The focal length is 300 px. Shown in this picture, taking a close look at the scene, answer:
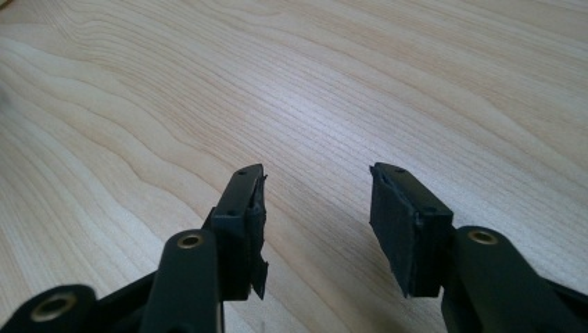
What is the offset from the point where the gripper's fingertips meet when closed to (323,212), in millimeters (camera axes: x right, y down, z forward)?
(4, 11, 16)

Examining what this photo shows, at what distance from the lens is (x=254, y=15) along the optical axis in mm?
193

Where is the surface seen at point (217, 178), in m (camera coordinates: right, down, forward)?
(-0.037, 0.005, 0.145)

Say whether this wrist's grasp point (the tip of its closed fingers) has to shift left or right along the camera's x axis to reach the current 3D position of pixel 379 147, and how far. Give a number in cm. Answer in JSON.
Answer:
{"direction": "right", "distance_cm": 3.0}

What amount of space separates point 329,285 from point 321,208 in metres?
0.031

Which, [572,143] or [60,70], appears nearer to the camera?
[572,143]

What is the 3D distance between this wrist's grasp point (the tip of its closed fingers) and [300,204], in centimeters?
2.2

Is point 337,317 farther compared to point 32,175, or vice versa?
point 32,175

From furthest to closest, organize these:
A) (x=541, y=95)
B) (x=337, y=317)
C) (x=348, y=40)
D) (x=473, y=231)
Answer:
(x=348, y=40) → (x=541, y=95) → (x=337, y=317) → (x=473, y=231)

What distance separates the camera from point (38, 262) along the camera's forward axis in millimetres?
144

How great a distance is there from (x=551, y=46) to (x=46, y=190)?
0.877ft

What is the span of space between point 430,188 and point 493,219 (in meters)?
0.025

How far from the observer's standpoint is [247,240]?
0.074m

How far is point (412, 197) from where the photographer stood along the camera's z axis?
0.247ft

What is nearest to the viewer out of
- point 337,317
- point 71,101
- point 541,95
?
point 337,317

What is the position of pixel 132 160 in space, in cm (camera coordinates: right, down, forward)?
(-8.6, -0.4, 16.0)

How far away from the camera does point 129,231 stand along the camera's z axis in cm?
14.2

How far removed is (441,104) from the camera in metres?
0.140

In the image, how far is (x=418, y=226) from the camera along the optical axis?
0.070 m

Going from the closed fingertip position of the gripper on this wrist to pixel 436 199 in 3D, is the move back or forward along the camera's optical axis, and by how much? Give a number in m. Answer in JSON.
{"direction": "back", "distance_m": 0.038}

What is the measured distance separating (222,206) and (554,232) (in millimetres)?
119

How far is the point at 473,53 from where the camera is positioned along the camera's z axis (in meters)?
0.149

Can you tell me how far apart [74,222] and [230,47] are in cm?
12.9

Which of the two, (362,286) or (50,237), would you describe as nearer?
(362,286)

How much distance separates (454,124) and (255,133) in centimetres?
9.3

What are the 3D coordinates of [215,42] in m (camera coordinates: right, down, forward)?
(-0.049, -0.079, 0.189)

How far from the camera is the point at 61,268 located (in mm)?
140
